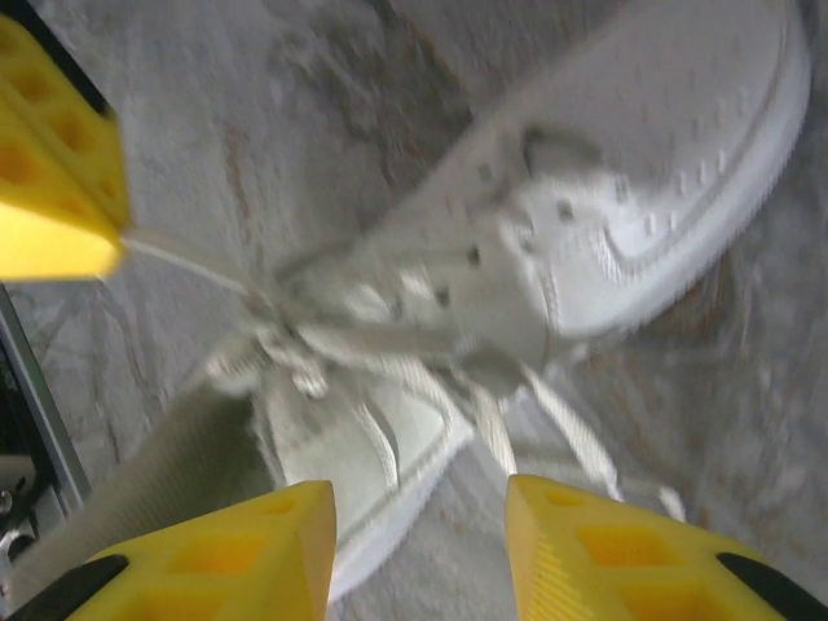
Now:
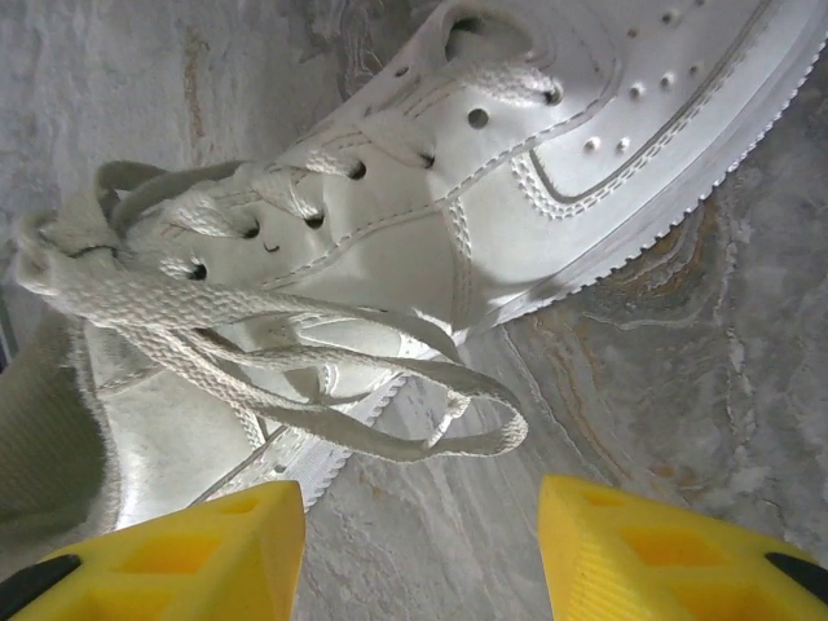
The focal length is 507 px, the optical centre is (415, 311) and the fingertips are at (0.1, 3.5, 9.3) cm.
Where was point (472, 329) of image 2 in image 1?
[552, 375]
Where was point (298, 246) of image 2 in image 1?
[431, 319]
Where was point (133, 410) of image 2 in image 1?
[309, 465]
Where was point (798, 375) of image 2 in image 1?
[819, 389]
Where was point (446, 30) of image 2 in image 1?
[522, 141]
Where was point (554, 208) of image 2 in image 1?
[622, 275]
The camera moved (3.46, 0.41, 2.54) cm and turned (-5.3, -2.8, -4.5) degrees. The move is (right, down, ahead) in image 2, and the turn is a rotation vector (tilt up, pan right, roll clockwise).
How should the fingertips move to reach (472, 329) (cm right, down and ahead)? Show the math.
Match in image 1: (552, 375)
Lens distortion: small
With the camera's turn undone = (552, 375) rotated by (5.3, 2.8, 4.5) degrees = (574, 340)
Disparity in x = 574 − 472 = 102 px
Pixels from centre = 574 − 415 = 159 px
Depth = (focal length × move right − pixels from centre × move ahead) ÷ disparity = (507 × 3.46 − 159 × 2.54) ÷ 102 = (1754.22 − 403.86) ÷ 102 = 1350.36 ÷ 102 = 13.2 cm
Right of the camera = (x − centre x) × depth ÷ focal length = (472 − 415) × 13.2 ÷ 507 = 1.5 cm
Down from the camera = (y − centre y) × depth ÷ focal length = (329 − 311) × 13.2 ÷ 507 = 0.5 cm
From the fingertips = (right, down, depth) − fingertips = (1.5, 0.5, 13.2) − (0.1, 3.5, 9.3) = (1.4, -3.0, 3.9) cm
Between the fingers? no
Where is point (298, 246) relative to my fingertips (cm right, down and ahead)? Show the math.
Match in image 1: (431, 319)
Lens distortion: small
With the camera's turn undone = (431, 319) rotated by (5.3, 2.8, 4.5) degrees = (457, 274)
Disparity in x = 457 − 298 = 159 px
Pixels from centre = 457 − 415 = 42 px
Depth = (focal length × move right − pixels from centre × move ahead) ÷ disparity = (507 × 3.46 − 42 × 2.54) ÷ 159 = (1754.22 − 106.68) ÷ 159 = 1647.54 ÷ 159 = 10.4 cm
Right of the camera = (x − centre x) × depth ÷ focal length = (298 − 415) × 10.4 ÷ 507 = -2.4 cm
Down from the camera = (y − centre y) × depth ÷ focal length = (246 − 311) × 10.4 ÷ 507 = -1.3 cm
From the fingertips = (right, down, depth) − fingertips = (-2.4, -1.3, 10.4) − (0.1, 3.5, 9.3) = (-2.5, -4.8, 1.1) cm
Between the fingers? no
